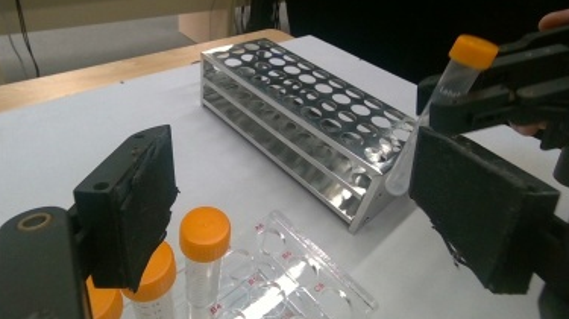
So how far is the orange-capped tube at (154, 303) from the silvery rack at (331, 134) (m)? Digits only.
Answer:
0.20
What's the orange cap at (204, 228)'s width (m)? Digits only.
Answer:
0.02
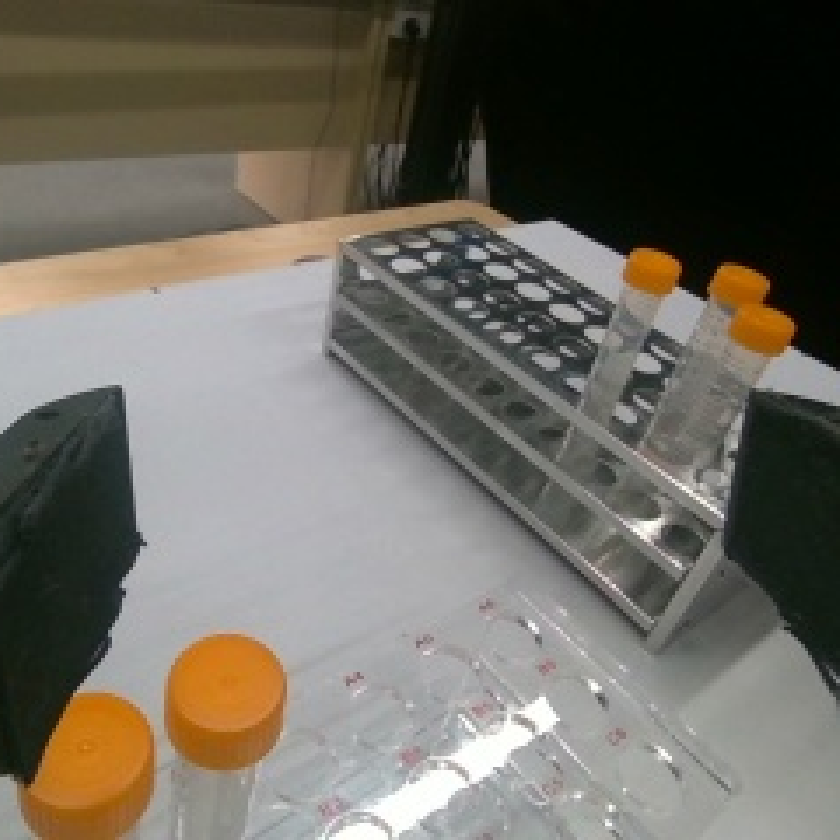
So how far is the metal rack at (463, 323) from the orange cap at (225, 677) (m)? Digits only.
Answer:
0.25
